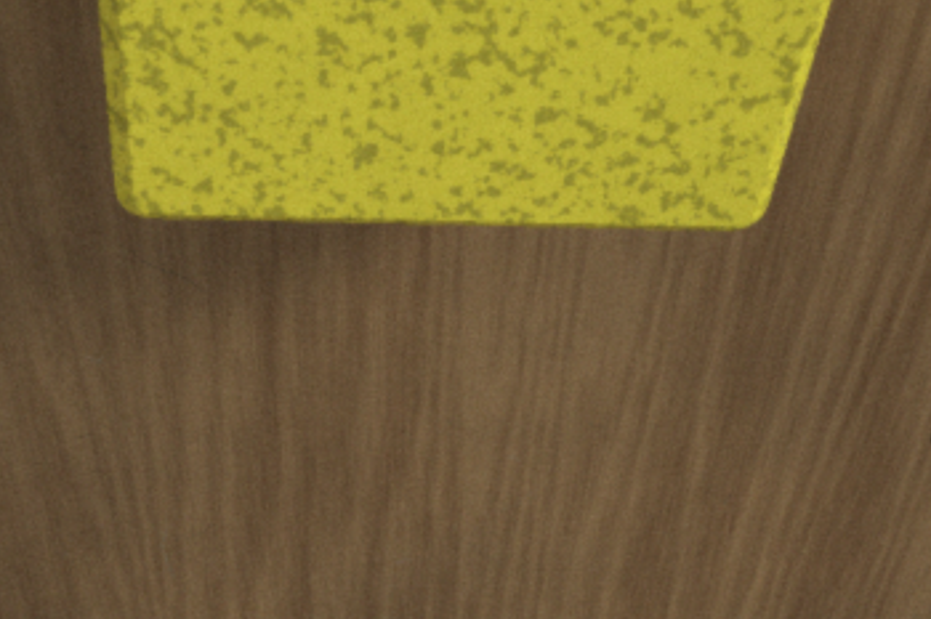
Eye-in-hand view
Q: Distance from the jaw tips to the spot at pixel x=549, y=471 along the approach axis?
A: 2.2 inches
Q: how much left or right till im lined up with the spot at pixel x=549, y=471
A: Right 1.3 inches
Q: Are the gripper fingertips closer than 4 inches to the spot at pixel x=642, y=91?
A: Yes
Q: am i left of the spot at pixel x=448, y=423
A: Yes
